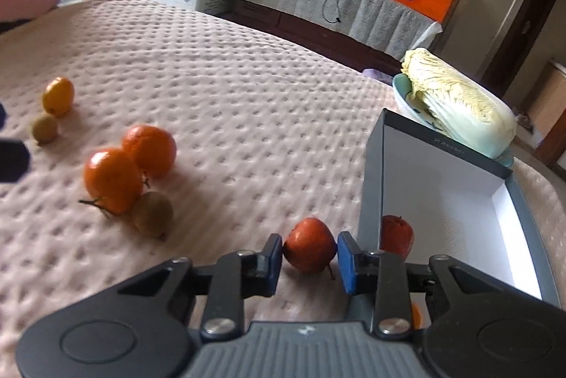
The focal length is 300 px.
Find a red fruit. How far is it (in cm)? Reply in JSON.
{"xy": [308, 245], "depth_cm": 13.7}
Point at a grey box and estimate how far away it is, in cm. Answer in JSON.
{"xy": [520, 201], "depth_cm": 25.0}
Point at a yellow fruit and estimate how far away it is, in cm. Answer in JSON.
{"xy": [58, 95], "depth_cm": 17.8}
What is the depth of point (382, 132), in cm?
23.7
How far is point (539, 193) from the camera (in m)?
0.369
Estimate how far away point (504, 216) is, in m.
0.267
